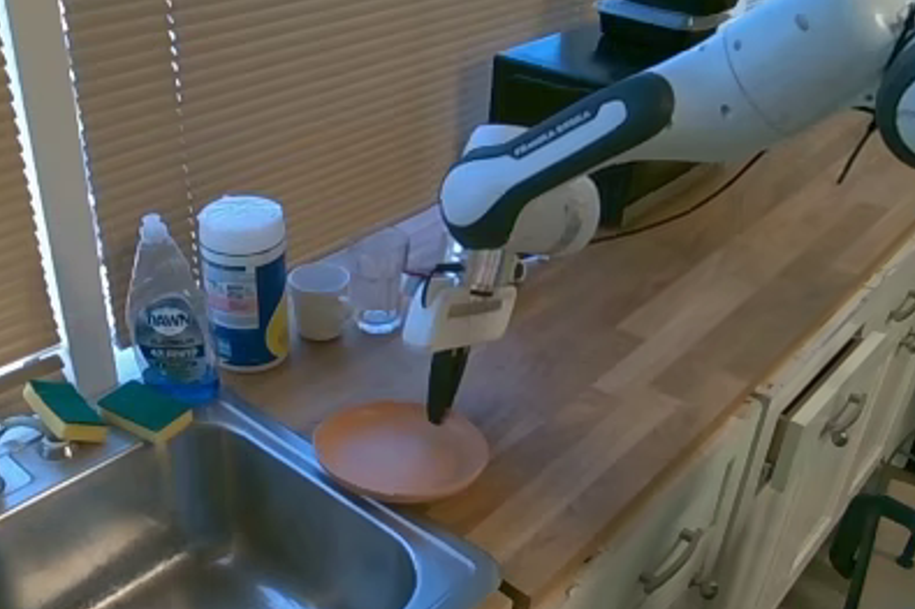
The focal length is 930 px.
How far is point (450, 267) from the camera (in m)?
1.021
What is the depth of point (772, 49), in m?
0.729
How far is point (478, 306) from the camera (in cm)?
107.9
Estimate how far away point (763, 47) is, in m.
0.734
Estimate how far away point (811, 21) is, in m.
0.708
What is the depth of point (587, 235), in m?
0.961
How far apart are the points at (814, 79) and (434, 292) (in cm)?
41.3
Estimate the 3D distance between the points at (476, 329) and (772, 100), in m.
0.431
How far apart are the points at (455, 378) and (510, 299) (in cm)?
12.4
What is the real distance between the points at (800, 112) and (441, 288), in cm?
38.4
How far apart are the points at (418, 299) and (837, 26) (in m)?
0.464
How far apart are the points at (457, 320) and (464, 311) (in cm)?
1.9
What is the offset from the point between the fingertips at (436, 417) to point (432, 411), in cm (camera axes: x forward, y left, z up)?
-0.8, 0.7, 0.9
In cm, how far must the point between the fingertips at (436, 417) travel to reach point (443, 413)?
1.7
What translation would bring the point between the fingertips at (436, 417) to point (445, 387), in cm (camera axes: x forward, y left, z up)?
-2.9, -0.7, 3.8
